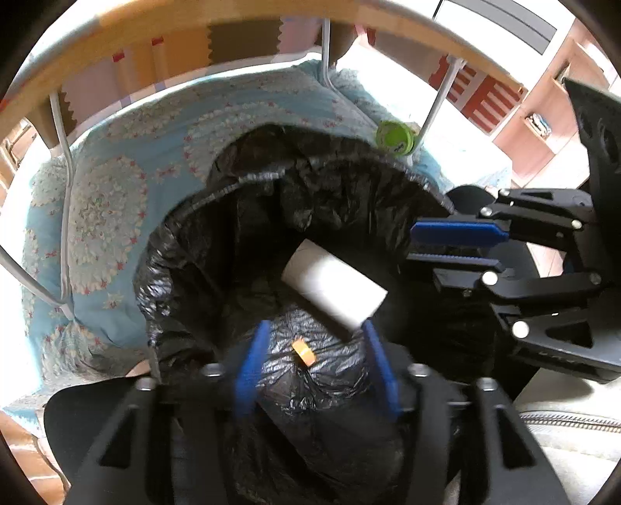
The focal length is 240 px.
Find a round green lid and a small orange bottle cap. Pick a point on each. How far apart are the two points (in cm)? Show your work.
Round green lid: pixel (394, 136), depth ≈ 37.8 cm
Small orange bottle cap: pixel (304, 351), depth ≈ 24.5 cm
Gap across the image ≈ 36.7 cm
Depth gap = 37.8 - 24.5 = 13.3 cm
Total distance = √(gap across the image² + depth gap²) = √(36.7² + 13.3²) = 39.0 cm
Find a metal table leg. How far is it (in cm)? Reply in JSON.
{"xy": [438, 101], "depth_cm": 27.5}
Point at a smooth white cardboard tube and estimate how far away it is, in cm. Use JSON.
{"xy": [333, 289], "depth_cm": 25.7}
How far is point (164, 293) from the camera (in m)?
0.097
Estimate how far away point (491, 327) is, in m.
0.078
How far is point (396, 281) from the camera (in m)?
0.248
